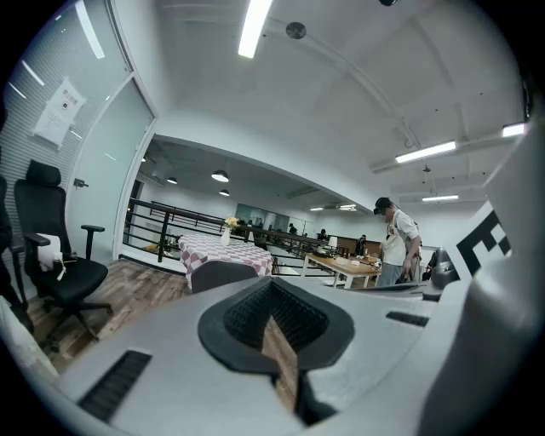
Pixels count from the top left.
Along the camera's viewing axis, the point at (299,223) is 6.51m out.
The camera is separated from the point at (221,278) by 0.66m.
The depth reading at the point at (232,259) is 0.94m.
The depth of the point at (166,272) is 1.56m.
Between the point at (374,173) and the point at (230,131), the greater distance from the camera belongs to the point at (374,173).
